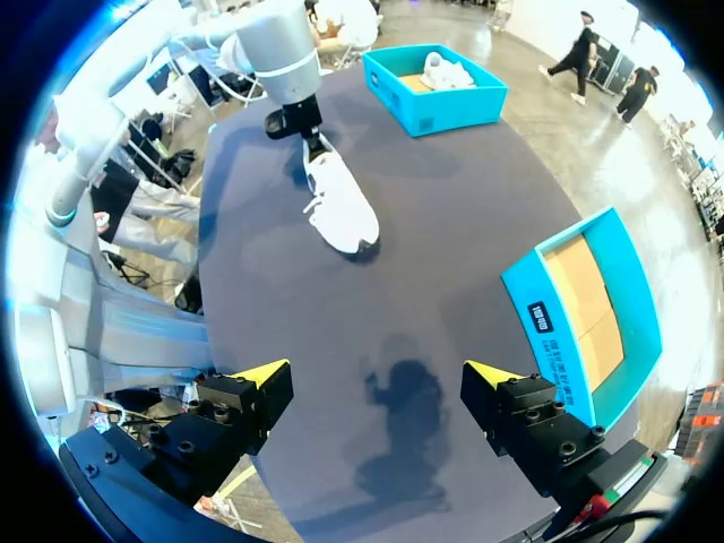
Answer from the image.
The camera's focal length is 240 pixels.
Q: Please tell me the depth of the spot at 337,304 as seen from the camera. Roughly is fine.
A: 441 mm
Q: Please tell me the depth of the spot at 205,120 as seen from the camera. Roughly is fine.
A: 2112 mm
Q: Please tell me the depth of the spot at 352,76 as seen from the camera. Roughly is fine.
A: 674 mm
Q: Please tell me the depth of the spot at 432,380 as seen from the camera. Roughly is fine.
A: 389 mm
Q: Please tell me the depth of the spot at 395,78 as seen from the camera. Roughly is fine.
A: 434 mm
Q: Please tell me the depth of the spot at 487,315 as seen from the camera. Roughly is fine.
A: 412 mm
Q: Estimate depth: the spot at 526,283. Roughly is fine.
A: 346 mm
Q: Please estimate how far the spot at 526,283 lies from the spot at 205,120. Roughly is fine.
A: 3905 mm
